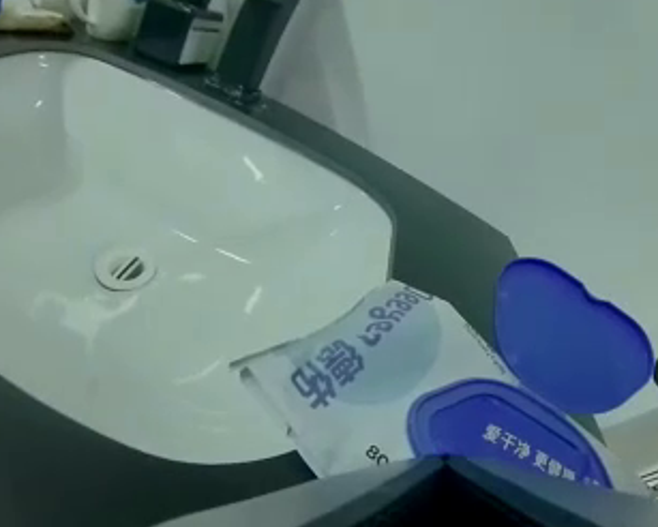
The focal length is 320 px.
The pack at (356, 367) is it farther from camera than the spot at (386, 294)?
no
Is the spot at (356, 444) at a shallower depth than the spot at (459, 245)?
yes
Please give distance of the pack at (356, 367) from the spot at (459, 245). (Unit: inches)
approximately 9 inches
